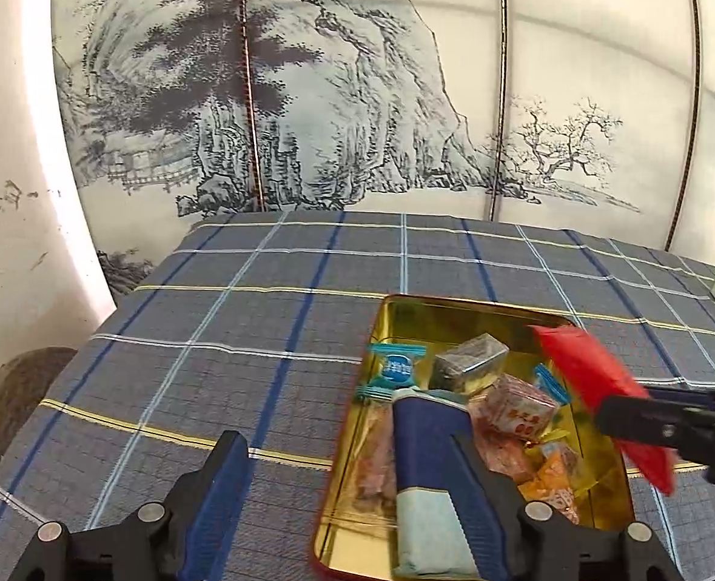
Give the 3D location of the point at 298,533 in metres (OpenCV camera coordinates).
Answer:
(-0.032, 0.130, 0.169)

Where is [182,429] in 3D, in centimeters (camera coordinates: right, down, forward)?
(-12.5, 9.6, 23.1)

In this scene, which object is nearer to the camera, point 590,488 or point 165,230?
point 590,488

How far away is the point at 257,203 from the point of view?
757 millimetres

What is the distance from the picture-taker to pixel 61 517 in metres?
0.152

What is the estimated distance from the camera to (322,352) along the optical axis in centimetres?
30.9

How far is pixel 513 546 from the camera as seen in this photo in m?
0.059

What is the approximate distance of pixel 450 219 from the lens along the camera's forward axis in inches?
24.68

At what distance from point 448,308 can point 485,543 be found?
25.5cm

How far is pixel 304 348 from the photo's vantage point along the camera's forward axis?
31.3 cm

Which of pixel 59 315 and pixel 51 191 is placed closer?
pixel 51 191

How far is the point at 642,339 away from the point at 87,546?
46.7 centimetres

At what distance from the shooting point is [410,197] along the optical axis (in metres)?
0.753

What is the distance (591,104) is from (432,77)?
34.5 centimetres

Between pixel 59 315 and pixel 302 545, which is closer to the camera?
pixel 302 545

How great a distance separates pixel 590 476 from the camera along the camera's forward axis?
0.190 m

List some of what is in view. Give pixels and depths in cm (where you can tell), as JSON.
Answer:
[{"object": "table", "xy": [227, 318], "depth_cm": 35.6}, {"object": "round brown stool", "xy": [21, 391]}, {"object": "gold tin", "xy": [412, 312], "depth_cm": 31.9}]

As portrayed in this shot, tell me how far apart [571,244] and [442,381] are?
1.472 feet
